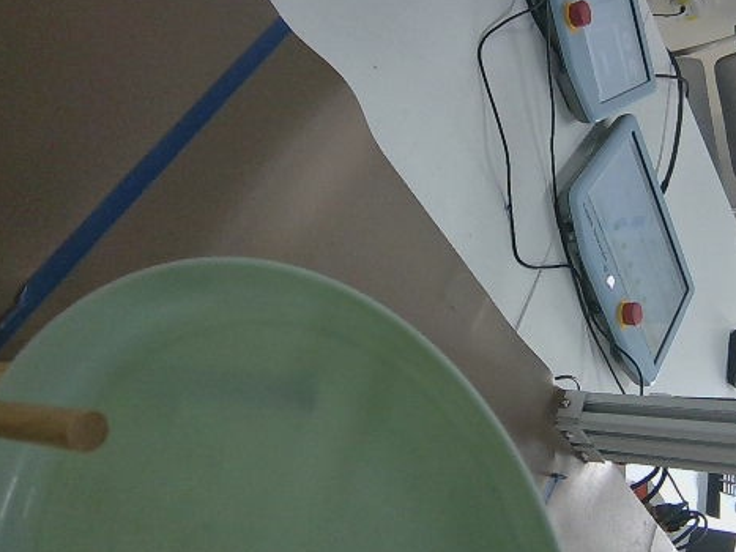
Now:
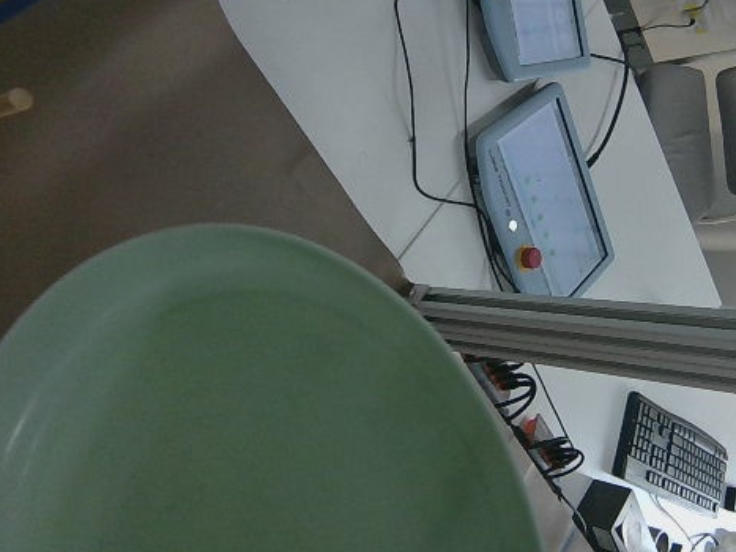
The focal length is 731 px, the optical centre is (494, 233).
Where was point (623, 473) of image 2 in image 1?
[718, 511]
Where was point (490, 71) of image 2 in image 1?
[568, 112]
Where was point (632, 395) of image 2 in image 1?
hidden
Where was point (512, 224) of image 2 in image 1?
[610, 280]
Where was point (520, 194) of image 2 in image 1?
[613, 245]
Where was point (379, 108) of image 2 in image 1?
[476, 178]
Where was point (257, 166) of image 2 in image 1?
[413, 299]
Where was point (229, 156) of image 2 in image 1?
[386, 296]
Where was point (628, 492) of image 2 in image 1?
[735, 539]
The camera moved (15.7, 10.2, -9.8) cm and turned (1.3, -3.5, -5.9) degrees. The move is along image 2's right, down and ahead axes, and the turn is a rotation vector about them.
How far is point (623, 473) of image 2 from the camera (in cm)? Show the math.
Match in image 1: (718, 511)
Lens distortion: small
Without the rotation = (718, 511) rotated by (-1.3, 3.5, 5.9) degrees = (738, 561)
Disparity in x = 738 − 623 = 115 px
Pixels from centre = 738 − 494 = 244 px
Depth = (focal length × move right − pixels from centre × move ahead) ÷ disparity = (731 × 15.7 − 244 × (-9.8)) ÷ 115 = (11476.7 − (-2391.2)) ÷ 115 = 13867.9 ÷ 115 = 120.6 cm
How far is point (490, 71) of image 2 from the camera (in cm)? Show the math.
Match in image 1: (568, 112)
Lens distortion: small
Without the rotation = (568, 112) rotated by (-1.3, 3.5, 5.9) degrees = (624, 139)
Disparity in x = 624 − 490 = 134 px
Pixels from centre = 624 − 494 = 130 px
Depth = (focal length × move right − pixels from centre × move ahead) ÷ disparity = (731 × 15.7 − 130 × (-9.8)) ÷ 134 = (11476.7 − (-1274)) ÷ 134 = 12750.7 ÷ 134 = 95.2 cm
